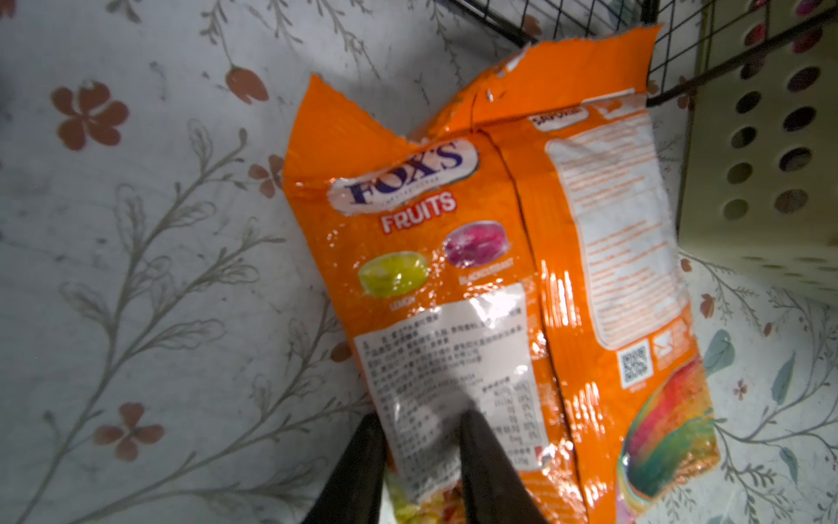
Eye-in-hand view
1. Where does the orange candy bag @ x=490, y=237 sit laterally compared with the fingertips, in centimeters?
1.9 cm right.
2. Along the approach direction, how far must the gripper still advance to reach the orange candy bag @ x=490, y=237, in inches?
0.4 in.
